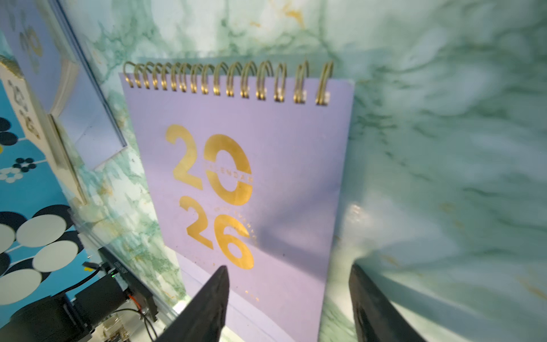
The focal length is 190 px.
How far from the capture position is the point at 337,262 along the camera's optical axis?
98 millimetres

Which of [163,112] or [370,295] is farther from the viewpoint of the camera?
[163,112]

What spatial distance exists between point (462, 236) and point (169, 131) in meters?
0.152

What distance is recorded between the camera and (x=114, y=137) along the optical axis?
180mm

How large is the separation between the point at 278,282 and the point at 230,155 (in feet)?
0.268

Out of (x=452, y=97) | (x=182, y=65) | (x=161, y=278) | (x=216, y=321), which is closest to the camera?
(x=452, y=97)

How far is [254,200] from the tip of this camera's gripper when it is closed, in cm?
3.9

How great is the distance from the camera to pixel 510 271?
63mm

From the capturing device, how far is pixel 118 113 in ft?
0.555

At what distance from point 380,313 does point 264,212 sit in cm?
6.4

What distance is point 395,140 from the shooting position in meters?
0.068

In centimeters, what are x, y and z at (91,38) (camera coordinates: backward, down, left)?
(-15.1, -9.5, 15.3)

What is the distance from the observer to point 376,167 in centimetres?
7.4

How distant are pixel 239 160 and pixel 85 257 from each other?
73.9 cm

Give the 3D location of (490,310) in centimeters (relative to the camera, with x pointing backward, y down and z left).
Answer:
(-7.0, 4.9, -7.6)

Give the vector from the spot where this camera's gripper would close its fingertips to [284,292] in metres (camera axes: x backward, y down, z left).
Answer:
(-0.028, 0.024, 0.000)

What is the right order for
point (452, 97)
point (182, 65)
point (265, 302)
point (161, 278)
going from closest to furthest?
point (452, 97) → point (182, 65) → point (265, 302) → point (161, 278)

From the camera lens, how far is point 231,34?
0.086 metres

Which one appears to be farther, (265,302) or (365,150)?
(265,302)

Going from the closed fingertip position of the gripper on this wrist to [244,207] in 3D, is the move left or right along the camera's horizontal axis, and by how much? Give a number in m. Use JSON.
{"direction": "left", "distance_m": 0.024}

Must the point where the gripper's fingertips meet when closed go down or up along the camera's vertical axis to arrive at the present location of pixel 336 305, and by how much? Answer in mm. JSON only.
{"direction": "down", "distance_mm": 21}

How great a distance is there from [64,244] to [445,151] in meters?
0.793

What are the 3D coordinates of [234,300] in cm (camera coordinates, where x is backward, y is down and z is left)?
(-16.2, 10.5, 4.2)

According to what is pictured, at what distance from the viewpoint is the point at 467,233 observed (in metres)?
0.066

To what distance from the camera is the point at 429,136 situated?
0.063 m

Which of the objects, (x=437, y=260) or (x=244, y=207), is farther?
(x=244, y=207)

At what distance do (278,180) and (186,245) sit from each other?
0.413 feet
